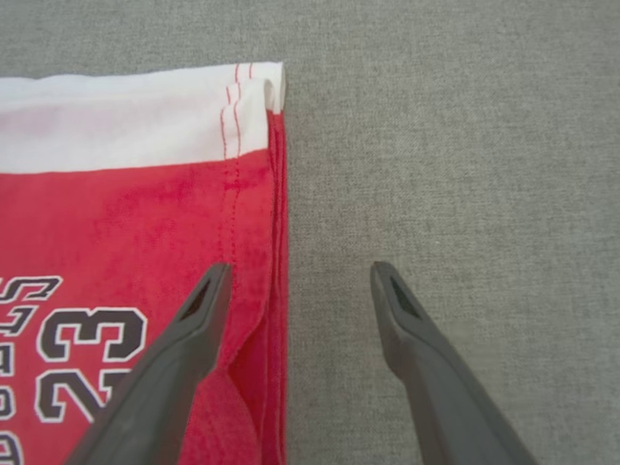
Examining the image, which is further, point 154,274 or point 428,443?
point 154,274

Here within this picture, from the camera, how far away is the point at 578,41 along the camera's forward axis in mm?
143

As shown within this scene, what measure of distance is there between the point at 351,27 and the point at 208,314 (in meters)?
0.130

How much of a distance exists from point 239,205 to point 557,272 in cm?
10.9

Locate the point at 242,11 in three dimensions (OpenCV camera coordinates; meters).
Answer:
(-0.030, -0.096, 0.152)

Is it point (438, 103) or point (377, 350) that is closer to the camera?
point (377, 350)

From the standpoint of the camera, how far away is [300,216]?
4.87 inches

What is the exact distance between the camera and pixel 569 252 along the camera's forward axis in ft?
0.388

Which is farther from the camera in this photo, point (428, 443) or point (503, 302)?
point (503, 302)

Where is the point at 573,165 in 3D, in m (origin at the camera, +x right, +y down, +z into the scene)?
(0.097, -0.025, 0.126)

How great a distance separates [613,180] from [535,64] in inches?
2.16

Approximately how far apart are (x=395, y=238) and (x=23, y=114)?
13.7 centimetres

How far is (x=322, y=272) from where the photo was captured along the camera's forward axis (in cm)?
11.9

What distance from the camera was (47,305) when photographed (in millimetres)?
108

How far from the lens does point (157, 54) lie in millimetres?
146

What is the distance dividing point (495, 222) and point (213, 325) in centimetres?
9.9

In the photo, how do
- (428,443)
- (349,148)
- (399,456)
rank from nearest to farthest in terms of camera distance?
(428,443) → (399,456) → (349,148)

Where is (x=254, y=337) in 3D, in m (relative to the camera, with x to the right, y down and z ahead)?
(-0.017, 0.032, 0.107)

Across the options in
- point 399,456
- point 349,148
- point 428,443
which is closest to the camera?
point 428,443

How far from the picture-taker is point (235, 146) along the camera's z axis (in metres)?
0.119

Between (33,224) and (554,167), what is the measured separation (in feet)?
0.604

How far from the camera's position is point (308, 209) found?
124 mm

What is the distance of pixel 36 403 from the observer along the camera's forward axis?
100 mm
